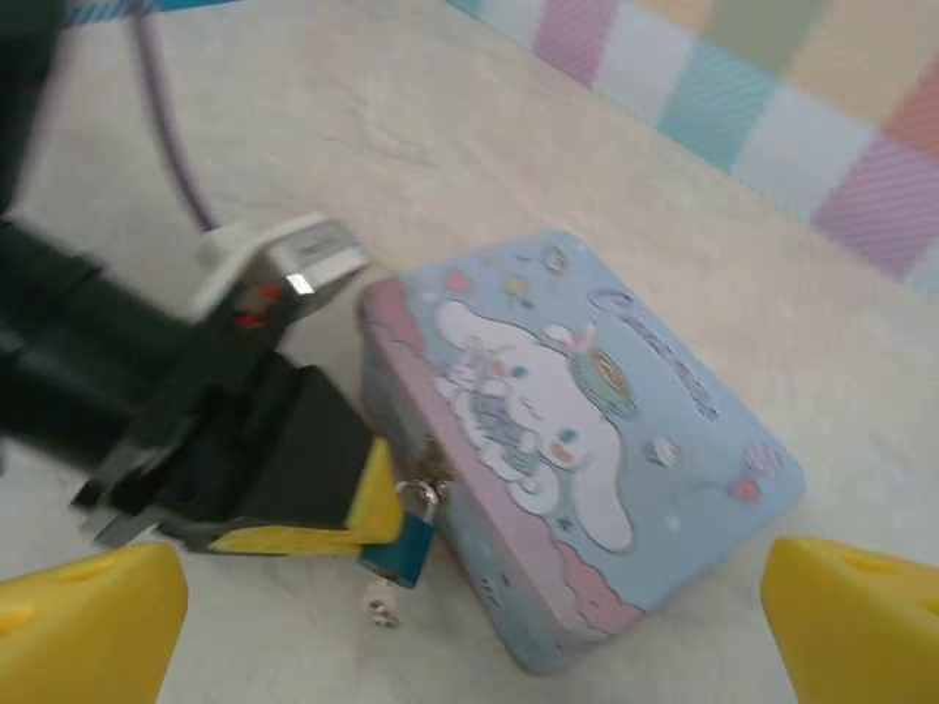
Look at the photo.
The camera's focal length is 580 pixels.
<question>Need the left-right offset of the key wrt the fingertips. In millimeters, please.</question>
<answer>left 33</answer>
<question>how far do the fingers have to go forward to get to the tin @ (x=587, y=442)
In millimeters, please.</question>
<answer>122</answer>
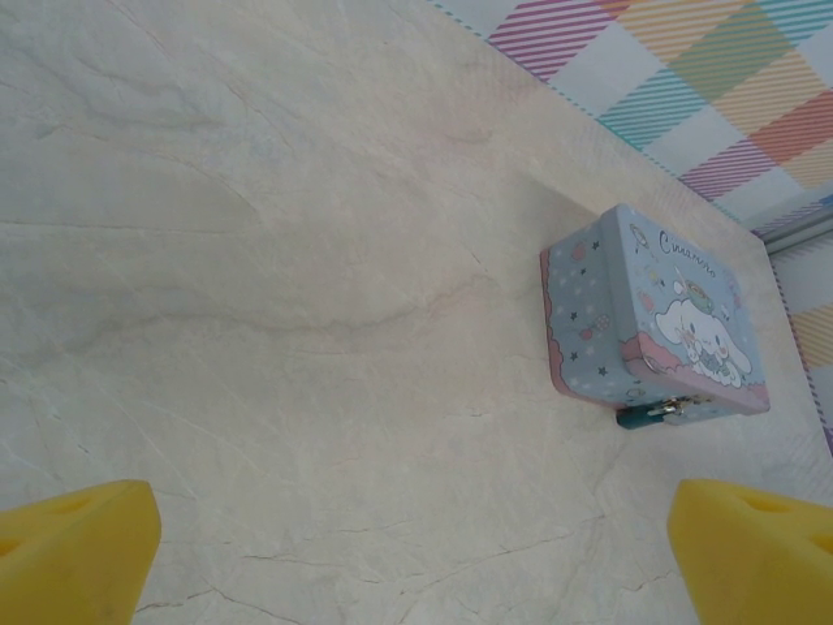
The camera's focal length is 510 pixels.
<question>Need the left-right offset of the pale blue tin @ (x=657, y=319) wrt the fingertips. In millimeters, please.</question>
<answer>right 166</answer>
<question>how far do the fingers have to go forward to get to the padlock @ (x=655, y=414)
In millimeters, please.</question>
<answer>242</answer>
